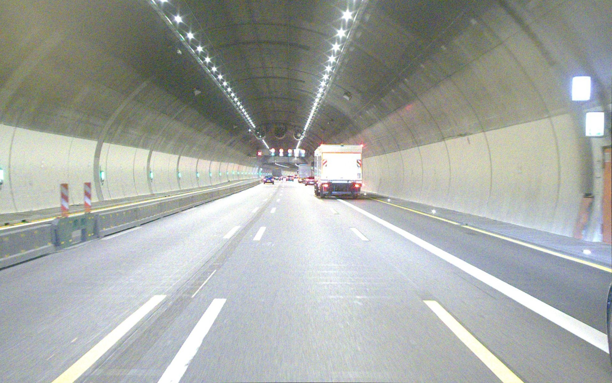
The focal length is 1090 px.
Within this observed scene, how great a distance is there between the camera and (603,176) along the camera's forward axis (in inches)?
984

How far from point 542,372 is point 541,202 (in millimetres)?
23161

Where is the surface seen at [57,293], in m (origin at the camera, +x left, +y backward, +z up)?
(3.16, -14.01, -1.35)

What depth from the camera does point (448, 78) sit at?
4031 cm

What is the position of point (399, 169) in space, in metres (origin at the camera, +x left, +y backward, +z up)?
(-6.81, -77.58, 1.30)

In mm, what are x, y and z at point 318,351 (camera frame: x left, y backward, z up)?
(-125, -9593, -1425)

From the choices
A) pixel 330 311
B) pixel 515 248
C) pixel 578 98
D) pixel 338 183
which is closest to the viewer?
pixel 330 311

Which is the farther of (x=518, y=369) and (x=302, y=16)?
(x=302, y=16)

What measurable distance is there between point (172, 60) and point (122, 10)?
15329 millimetres

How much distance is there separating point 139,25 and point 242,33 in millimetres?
11261

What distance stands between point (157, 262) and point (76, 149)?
29.7 meters

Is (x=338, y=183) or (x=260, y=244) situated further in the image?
(x=338, y=183)

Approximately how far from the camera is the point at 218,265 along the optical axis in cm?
1803

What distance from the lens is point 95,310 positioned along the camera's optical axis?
12.3 metres

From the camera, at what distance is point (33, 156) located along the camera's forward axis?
40.1 m

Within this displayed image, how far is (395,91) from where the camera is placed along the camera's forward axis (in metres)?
55.5

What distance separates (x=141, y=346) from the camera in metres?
9.56

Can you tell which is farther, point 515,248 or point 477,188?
point 477,188

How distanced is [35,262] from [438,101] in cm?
3003

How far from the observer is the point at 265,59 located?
6352 centimetres

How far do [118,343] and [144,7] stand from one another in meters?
29.1

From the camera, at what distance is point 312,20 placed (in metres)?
45.9

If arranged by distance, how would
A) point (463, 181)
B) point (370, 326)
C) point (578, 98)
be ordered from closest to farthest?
point (370, 326) → point (578, 98) → point (463, 181)
